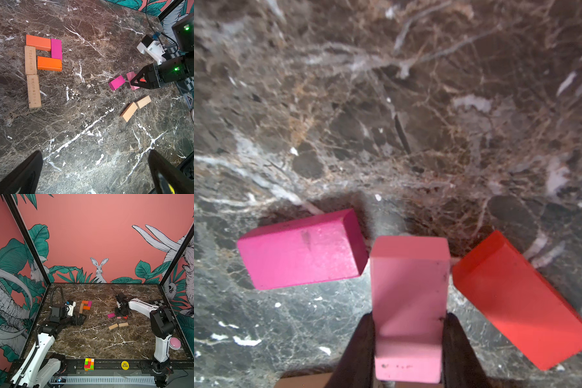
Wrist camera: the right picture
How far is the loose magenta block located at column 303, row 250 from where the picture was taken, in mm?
104 millimetres
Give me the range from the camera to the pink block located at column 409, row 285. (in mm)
80 millimetres
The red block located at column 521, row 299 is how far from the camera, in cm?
9.6 centimetres
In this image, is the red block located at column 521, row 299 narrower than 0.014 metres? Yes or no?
no
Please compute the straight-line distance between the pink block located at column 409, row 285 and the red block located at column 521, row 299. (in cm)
5.4 centimetres
